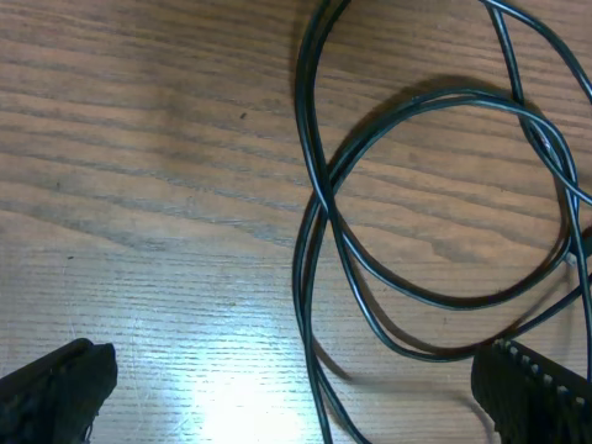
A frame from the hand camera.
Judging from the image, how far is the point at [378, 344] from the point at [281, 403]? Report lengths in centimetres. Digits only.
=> 7
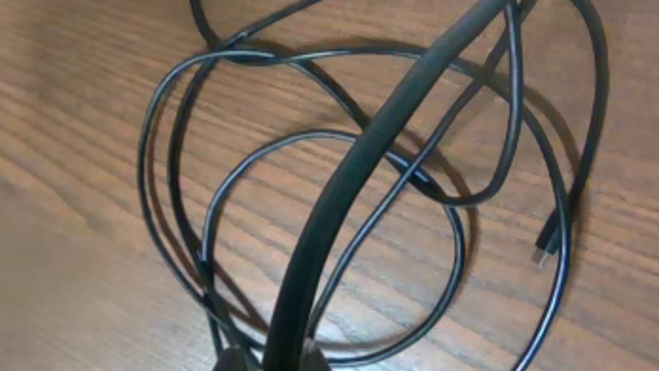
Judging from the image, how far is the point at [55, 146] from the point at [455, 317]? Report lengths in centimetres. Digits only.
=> 27
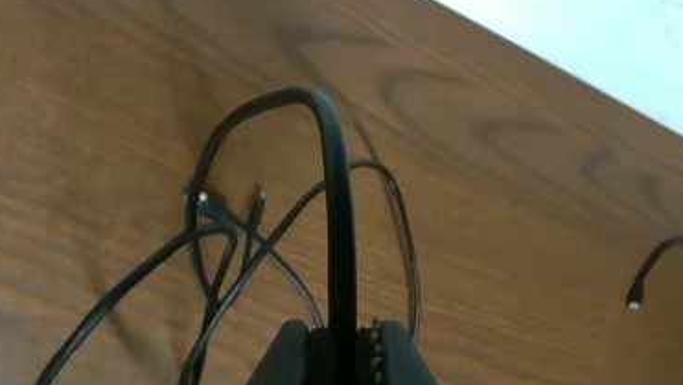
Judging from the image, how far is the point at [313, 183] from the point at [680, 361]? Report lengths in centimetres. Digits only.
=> 43
